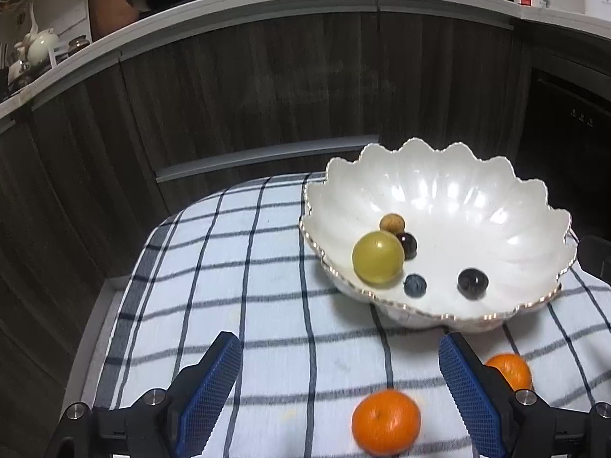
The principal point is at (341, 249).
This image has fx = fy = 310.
Q: Provide the 3D position vector of the dark berry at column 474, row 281 in the camera's frame, axes x right, y down, z forward, in mm.
A: 123, 24, 259
